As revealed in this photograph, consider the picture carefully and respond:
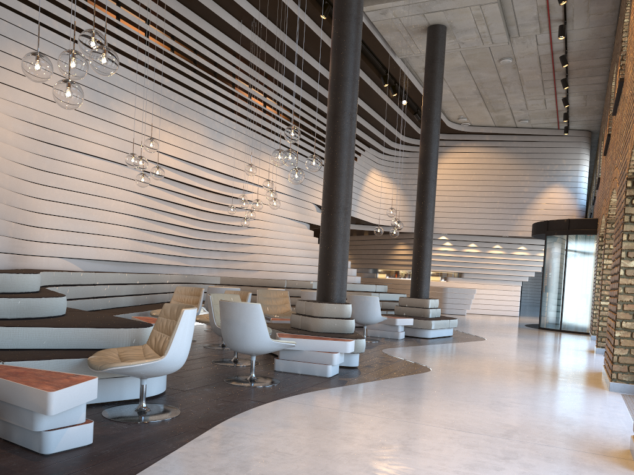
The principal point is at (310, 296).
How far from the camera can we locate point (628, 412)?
4750 millimetres

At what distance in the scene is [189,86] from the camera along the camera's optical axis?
9.34 m

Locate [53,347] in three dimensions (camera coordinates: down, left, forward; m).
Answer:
(0.38, 1.88, 3.98)

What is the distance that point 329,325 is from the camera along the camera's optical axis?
6507 mm

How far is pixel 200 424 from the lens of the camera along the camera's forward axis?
11.9 feet

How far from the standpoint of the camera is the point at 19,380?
118 inches

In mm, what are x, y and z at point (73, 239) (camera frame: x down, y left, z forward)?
(-778, 3209, 7381)

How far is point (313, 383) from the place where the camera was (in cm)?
525

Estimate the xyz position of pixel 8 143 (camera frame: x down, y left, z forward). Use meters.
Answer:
(-1.78, 3.52, 6.36)

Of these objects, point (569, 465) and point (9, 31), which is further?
point (9, 31)

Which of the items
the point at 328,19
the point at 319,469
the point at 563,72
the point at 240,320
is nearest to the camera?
the point at 319,469

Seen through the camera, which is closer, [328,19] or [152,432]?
[152,432]

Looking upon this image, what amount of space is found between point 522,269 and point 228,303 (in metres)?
16.4

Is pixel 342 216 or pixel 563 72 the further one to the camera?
pixel 563 72

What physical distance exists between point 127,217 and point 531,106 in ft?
39.9

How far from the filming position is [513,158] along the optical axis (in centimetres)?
1774

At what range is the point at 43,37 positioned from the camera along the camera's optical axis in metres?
6.78

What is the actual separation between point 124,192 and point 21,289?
12.8ft

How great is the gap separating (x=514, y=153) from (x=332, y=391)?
15.4 metres

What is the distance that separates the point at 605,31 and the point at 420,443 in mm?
10762

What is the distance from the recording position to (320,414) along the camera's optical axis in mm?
4058

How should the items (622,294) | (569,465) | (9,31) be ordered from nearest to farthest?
(569,465) → (622,294) → (9,31)

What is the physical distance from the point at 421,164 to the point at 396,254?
31.3 ft
